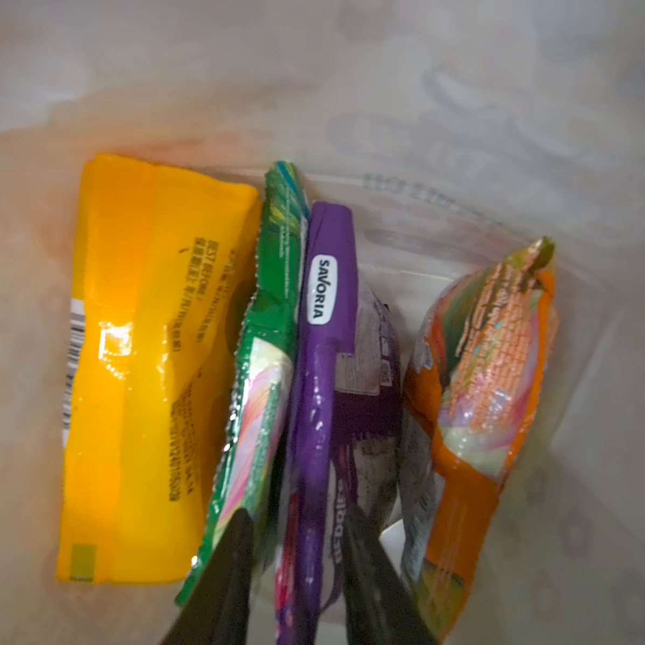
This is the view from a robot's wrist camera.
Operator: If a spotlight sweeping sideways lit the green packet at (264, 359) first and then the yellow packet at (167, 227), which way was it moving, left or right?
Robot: left
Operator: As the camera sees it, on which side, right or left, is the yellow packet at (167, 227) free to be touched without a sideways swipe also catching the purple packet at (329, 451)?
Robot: left
